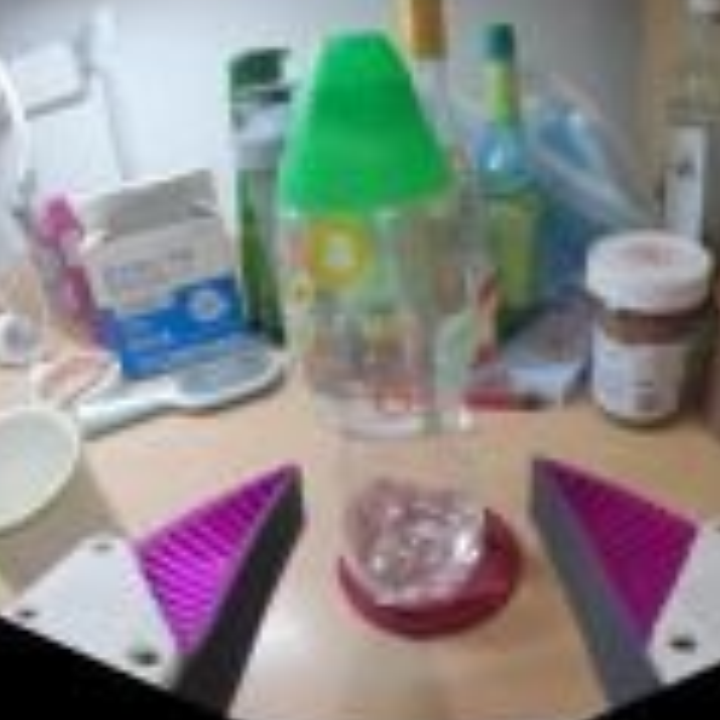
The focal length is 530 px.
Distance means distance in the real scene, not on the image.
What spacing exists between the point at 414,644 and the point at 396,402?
132mm

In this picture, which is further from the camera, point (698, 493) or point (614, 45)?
point (614, 45)

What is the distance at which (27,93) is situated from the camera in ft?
1.69

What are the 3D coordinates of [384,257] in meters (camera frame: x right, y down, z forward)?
(0.007, -0.028, 0.144)

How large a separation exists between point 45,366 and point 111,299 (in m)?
0.14

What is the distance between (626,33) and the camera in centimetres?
48.3

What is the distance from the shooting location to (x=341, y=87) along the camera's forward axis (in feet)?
0.42

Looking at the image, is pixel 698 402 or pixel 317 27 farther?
pixel 317 27

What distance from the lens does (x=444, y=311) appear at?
155 mm

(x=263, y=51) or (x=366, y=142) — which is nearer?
(x=366, y=142)

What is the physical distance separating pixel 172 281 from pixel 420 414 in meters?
0.30

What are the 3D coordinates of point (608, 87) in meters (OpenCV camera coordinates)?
(0.297, -0.319, 0.523)

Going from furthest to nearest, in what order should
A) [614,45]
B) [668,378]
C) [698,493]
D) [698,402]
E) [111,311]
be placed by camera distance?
[614,45], [111,311], [698,402], [668,378], [698,493]

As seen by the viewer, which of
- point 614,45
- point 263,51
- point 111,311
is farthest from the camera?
point 614,45

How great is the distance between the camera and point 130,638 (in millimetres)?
77

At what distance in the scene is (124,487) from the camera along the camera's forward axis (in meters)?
0.33

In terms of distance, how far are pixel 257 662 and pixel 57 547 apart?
0.10 meters

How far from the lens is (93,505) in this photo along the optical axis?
0.757ft

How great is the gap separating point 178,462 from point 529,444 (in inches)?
9.17

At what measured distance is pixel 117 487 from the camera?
331 mm

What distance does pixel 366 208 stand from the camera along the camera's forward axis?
139mm

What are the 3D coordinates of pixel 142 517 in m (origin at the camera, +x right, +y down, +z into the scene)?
(-0.138, 0.104, 0.306)

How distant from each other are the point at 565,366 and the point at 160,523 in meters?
0.29
